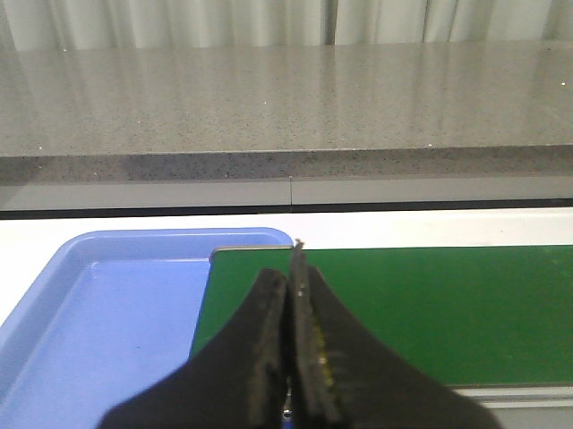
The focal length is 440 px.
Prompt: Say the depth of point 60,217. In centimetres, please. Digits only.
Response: 60.7

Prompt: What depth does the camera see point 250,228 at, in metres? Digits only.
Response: 0.519

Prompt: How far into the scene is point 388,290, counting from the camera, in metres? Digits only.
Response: 0.373

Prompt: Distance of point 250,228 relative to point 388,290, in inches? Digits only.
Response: 7.8

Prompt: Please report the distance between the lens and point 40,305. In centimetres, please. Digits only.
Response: 42.8

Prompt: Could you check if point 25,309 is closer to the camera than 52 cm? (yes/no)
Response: yes

